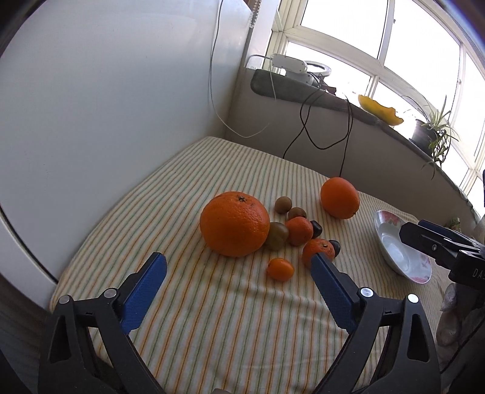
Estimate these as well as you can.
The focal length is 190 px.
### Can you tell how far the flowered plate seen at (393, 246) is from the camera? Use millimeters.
roughly 252 millimeters

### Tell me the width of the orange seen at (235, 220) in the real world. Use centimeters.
roughly 6.9 centimeters

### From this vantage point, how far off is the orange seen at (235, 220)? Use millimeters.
roughly 169 millimeters

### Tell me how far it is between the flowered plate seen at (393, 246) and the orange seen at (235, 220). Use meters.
roughly 0.311 meters

